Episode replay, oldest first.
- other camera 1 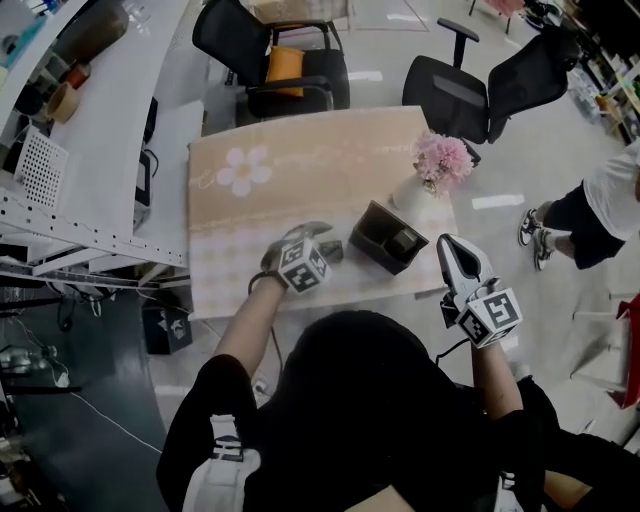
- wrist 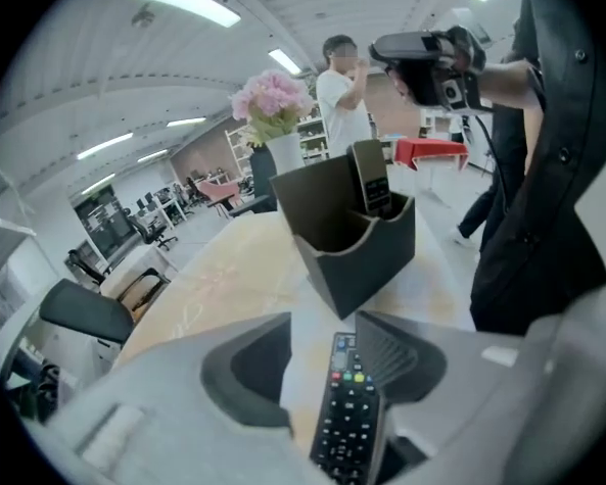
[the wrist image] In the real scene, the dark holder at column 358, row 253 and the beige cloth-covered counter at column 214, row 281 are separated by 305mm, point to point.
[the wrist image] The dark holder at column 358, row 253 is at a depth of 150mm.
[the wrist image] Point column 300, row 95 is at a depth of 166mm.
